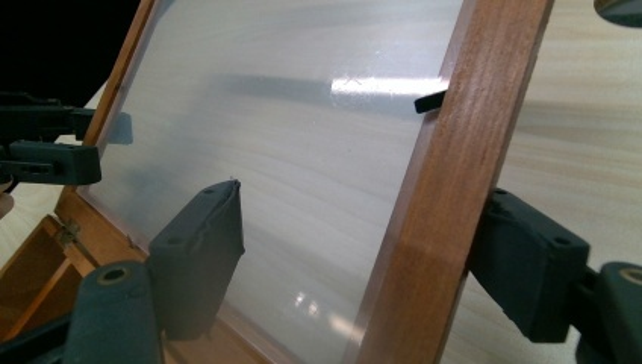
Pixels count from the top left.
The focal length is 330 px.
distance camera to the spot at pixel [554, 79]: 6.5 inches
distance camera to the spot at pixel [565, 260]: 2.5 inches
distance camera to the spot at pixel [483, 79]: 3.2 inches
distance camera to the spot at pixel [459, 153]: 3.1 inches
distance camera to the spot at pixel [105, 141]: 9.1 inches
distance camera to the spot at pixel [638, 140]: 5.3 inches
